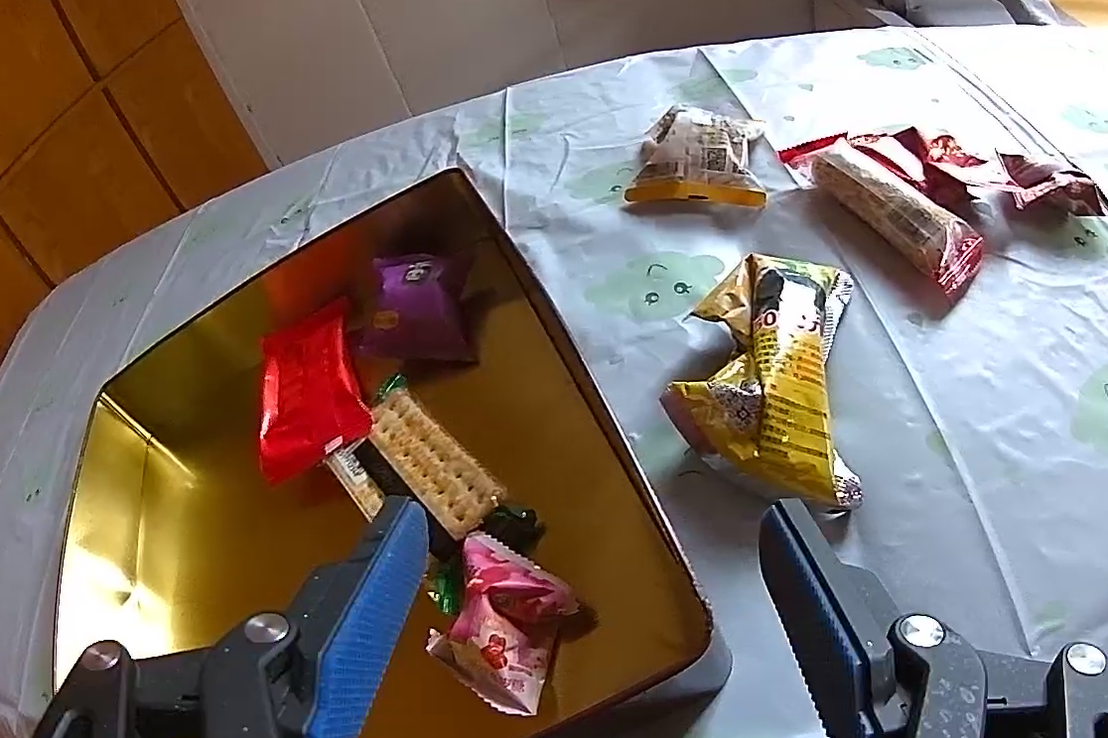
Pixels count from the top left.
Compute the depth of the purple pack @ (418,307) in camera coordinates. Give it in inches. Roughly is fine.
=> 11 inches, roughly.
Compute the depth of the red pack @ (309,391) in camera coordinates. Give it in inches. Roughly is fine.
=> 11 inches, roughly.
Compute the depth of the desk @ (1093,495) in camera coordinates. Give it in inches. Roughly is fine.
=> 6 inches, roughly.
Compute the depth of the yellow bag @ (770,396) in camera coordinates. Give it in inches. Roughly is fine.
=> 8 inches, roughly.
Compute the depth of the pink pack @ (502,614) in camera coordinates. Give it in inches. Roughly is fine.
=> 7 inches, roughly.
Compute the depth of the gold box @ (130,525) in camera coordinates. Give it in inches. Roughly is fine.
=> 10 inches, roughly.
